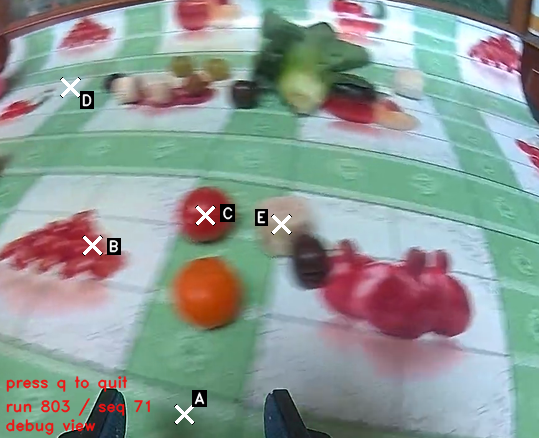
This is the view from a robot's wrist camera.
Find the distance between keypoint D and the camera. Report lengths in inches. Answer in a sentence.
I'd estimate 15.9 inches.
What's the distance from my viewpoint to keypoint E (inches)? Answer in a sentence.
Keypoint E sits about 7.5 inches away.
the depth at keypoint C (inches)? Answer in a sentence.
I'd estimate 7.6 inches.
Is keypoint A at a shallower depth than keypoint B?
Yes
